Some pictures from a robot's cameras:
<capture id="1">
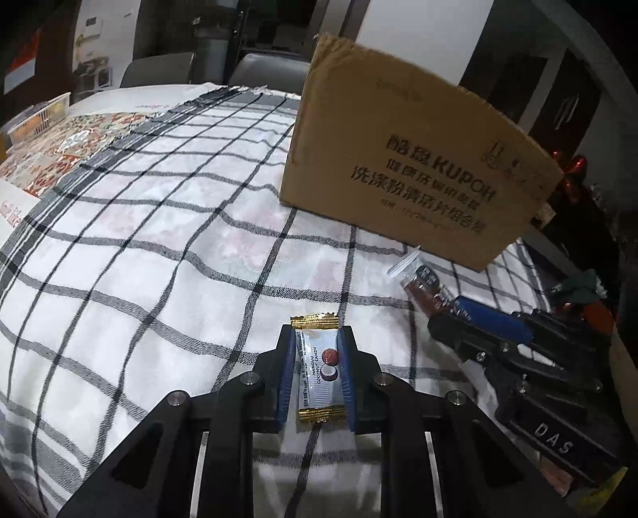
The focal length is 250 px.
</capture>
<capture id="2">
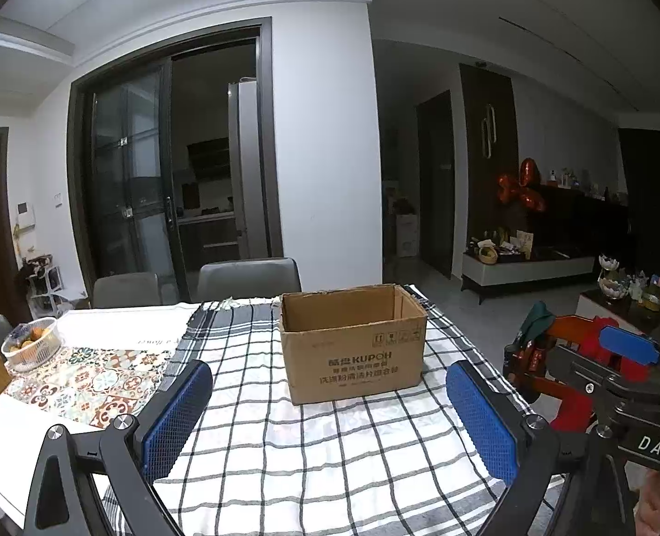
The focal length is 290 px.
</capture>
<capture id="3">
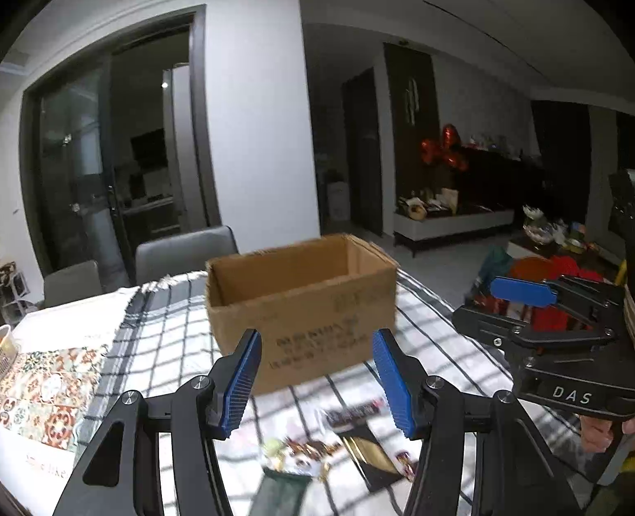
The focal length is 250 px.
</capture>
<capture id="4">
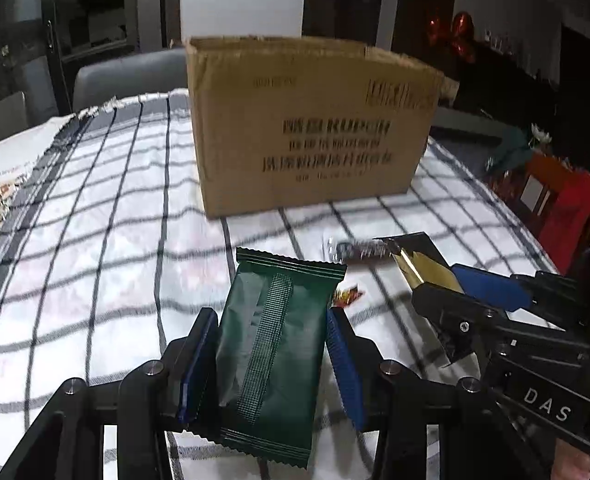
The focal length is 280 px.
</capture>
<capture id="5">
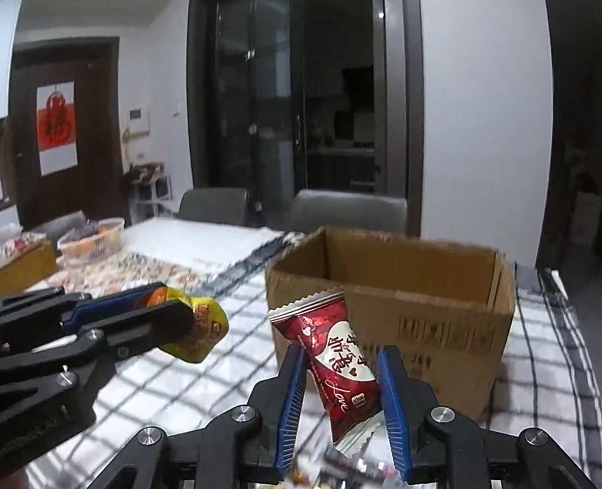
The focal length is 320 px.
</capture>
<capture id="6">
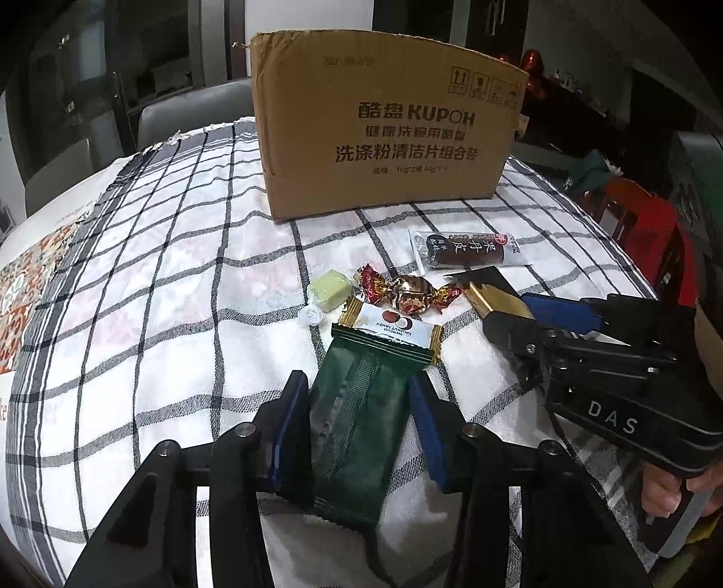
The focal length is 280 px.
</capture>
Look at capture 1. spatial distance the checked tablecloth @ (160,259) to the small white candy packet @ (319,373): 13.2 centimeters.
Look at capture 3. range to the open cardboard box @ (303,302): 26.6 centimeters.
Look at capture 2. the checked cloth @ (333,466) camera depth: 32.2 centimeters.
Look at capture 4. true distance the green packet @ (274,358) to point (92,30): 396.1 centimeters.
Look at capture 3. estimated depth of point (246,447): 22.5 centimeters.
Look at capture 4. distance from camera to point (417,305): 13.9 centimeters.
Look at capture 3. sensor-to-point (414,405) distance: 6.8 centimeters.
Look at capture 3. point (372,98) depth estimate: 246.0 centimeters.
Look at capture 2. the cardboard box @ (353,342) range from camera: 41.8 centimeters.
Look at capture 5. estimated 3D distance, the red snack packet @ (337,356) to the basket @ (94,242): 98.7 centimeters.
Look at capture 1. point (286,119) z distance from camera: 38.0 centimeters.
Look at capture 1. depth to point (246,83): 54.0 centimeters.
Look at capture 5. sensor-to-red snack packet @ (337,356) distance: 11.2 centimeters.
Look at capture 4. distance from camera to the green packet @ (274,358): 10.6 centimeters.
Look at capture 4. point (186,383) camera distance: 6.9 centimeters.
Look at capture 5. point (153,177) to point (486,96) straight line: 218.8 centimeters.
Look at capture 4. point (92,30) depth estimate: 200.1 centimeters.
